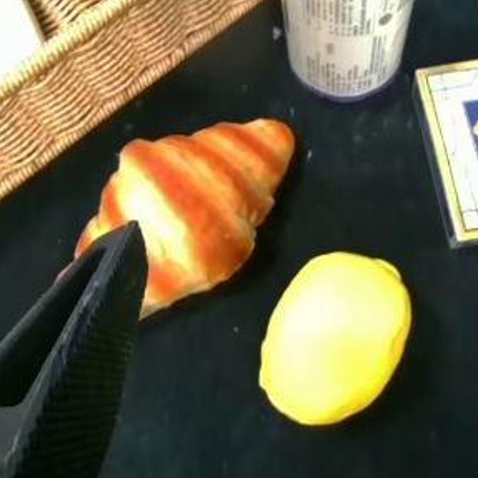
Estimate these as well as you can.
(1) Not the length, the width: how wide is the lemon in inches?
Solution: Approximately 2 inches.
